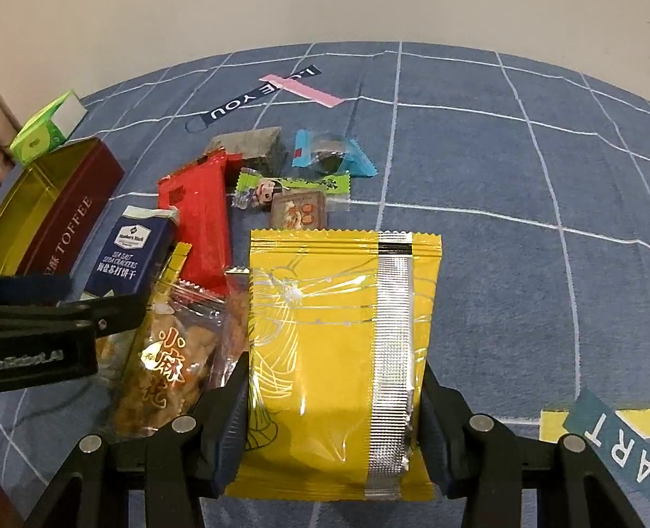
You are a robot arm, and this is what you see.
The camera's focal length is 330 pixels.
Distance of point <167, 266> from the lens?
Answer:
about 18.8 centimeters
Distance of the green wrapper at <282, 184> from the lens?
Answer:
about 21.4 centimeters
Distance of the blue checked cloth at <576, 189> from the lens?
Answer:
about 19.8 centimeters
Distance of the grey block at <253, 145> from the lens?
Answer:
about 22.6 centimeters
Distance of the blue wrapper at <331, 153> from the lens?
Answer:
about 21.7 centimeters
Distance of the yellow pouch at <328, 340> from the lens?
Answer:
about 10.6 centimeters
